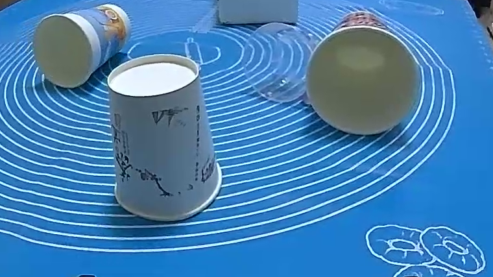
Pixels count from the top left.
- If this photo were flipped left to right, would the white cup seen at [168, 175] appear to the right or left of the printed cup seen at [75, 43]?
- Left
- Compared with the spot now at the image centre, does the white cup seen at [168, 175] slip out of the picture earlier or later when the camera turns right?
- Earlier
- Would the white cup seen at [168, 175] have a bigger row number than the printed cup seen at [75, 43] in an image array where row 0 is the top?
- Yes
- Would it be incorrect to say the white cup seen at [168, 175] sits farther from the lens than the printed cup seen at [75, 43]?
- Yes
